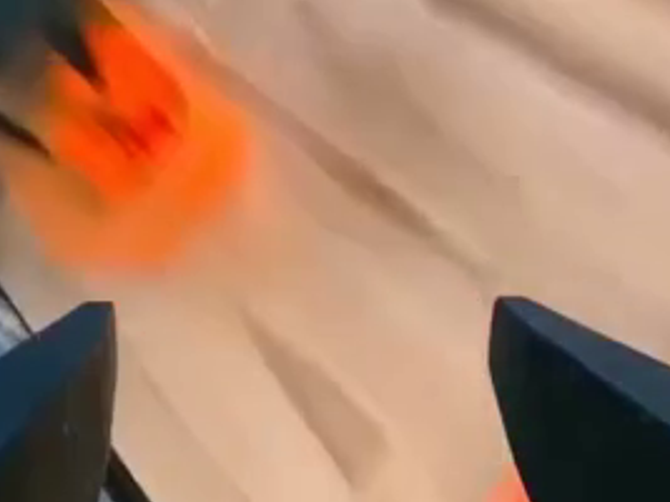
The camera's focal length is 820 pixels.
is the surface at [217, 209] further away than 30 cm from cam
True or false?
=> True
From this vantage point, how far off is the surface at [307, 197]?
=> 44.2 cm
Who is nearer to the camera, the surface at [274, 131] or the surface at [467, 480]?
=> The surface at [467, 480]
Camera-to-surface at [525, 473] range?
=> 10.0 cm
